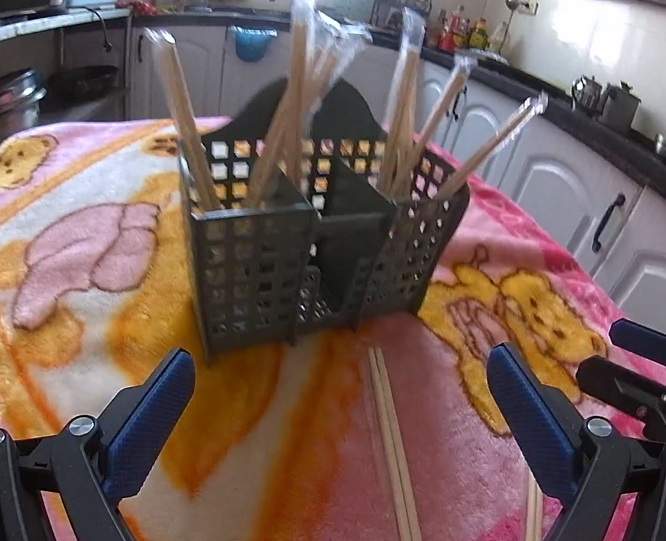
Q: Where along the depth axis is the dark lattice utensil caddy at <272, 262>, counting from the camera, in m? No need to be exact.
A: About 0.19 metres
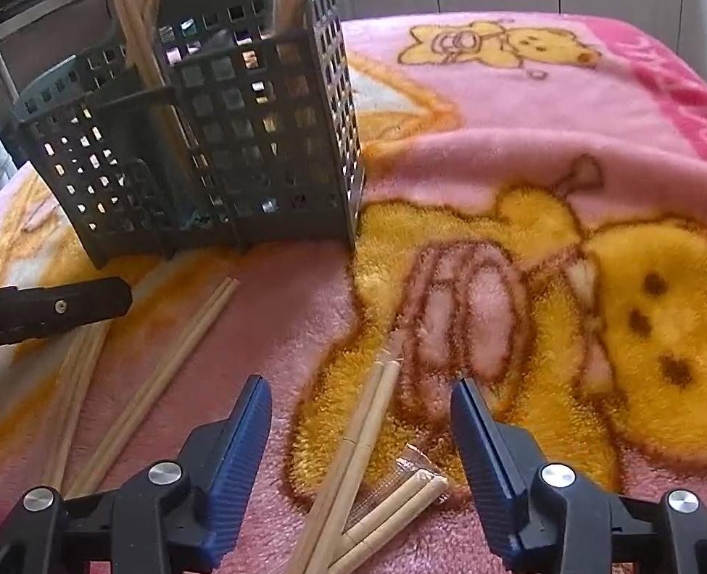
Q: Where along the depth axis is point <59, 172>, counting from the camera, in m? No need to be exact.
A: About 0.21 metres
